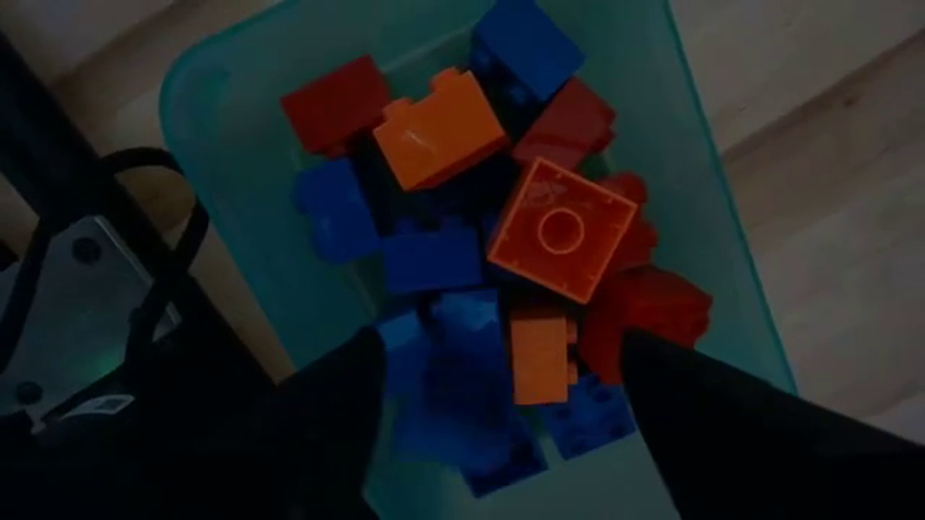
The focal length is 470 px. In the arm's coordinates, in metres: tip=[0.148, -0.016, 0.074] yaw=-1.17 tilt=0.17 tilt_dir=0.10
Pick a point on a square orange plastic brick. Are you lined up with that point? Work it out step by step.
Square orange plastic brick: pixel (567, 218)
Spot straight below the gripper: (488, 294)
Offset right in the picture ≈ 0.020 m
Offset up in the picture ≈ 0.027 m
Picture right, in the arm's axes = (cos(yaw), sin(yaw)) = (cos(-1.17), sin(-1.17)) = (0.390, -0.921)
Picture up, in the arm's axes = (-sin(yaw), cos(yaw)) = (0.921, 0.390)
Move = offset right * picture right + offset up * picture up = 0.020 * (0.390, -0.921) + 0.027 * (0.921, 0.390) = (0.033, -0.008) m
New position = tip + move = (0.148, -0.016) + (0.033, -0.008) = (0.181, -0.024) m
Distance to move = sqrt(0.033^2 + (-0.008)^2) = 0.034 m
Lined up (within 0.02 m)? 0.034 >= 0.02, so no
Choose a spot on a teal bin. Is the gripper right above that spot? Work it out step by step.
Teal bin: pixel (242, 192)
Spot straight below the gripper: (488, 294)
Offset right in the picture ≈ -0.076 m
Offset up in the picture ≈ 0.034 m
Picture right, in the arm's axes = (cos(yaw), sin(yaw)) = (cos(-1.17), sin(-1.17)) = (0.390, -0.921)
Picture up, in the arm's axes = (-sin(yaw), cos(yaw)) = (0.921, 0.390)
Move = offset right * picture right + offset up * picture up = -0.076 * (0.390, -0.921) + 0.034 * (0.921, 0.390) = (0.002, 0.083) m
New position = tip + move = (0.148, -0.016) + (0.002, 0.083) = (0.150, 0.067) m
Distance to move = sqrt(0.002^2 + 0.083^2) = 0.083 m
Lined up (within 0.02 m)? 0.083 >= 0.02, so no
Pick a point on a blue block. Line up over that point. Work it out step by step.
Blue block: pixel (328, 195)
Spot straight below the gripper: (488, 294)
Offset right in the picture ≈ -0.052 m
Offset up in the picture ≈ 0.033 m
Picture right, in the arm's axes = (cos(yaw), sin(yaw)) = (cos(-1.17), sin(-1.17)) = (0.390, -0.921)
Picture up, in the arm's axes = (-sin(yaw), cos(yaw)) = (0.921, 0.390)
Move = offset right * picture right + offset up * picture up = -0.052 * (0.390, -0.921) + 0.033 * (0.921, 0.390) = (0.010, 0.061) m
New position = tip + move = (0.148, -0.016) + (0.010, 0.061) = (0.158, 0.045) m
Distance to move = sqrt(0.010^2 + 0.061^2) = 0.062 m
Already lined up (within 0.02 m)? 0.062 >= 0.02, so no
